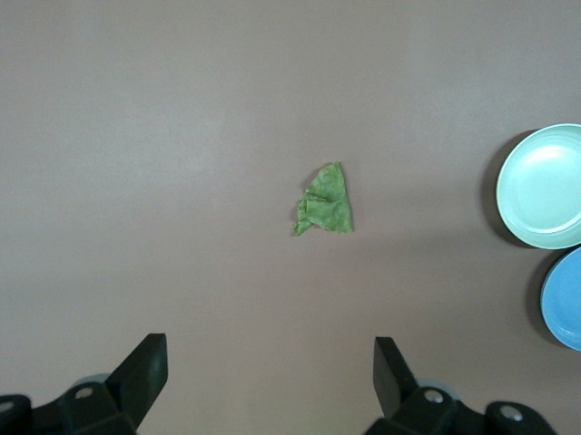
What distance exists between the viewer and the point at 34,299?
0.609 meters

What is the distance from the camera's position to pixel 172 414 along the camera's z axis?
2.107ft

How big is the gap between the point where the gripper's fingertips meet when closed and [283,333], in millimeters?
472

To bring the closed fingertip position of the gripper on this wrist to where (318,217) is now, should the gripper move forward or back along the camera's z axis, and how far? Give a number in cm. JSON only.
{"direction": "forward", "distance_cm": 40.5}

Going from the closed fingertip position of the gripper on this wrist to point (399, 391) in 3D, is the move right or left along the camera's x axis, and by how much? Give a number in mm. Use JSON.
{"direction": "right", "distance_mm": 45}

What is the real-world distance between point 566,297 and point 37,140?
92.2 centimetres

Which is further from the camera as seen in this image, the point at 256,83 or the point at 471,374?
the point at 471,374

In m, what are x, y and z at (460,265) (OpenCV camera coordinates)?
(0.285, 0.076, 0.597)

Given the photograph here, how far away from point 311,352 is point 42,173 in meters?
0.548

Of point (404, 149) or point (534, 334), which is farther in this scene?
point (534, 334)

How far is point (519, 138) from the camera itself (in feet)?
1.851

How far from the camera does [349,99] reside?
0.557 metres

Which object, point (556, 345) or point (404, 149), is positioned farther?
point (556, 345)

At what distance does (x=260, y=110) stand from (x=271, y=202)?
5.87 inches

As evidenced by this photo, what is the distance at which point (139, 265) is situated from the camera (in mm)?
599

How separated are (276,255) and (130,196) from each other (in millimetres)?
262

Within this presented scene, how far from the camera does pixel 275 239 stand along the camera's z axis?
1.943 ft

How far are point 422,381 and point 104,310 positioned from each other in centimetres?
57.8

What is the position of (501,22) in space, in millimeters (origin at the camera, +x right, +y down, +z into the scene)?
(321, -308, 538)

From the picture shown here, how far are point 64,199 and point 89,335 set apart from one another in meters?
0.243

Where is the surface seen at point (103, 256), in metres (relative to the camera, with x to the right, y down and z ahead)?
(-0.324, 0.061, 0.597)

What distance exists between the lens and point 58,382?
0.634 metres

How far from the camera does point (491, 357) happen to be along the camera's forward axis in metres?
0.621

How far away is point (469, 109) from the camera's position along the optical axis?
1.830ft

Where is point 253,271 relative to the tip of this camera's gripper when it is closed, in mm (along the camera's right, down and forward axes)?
(-57, 23, 436)
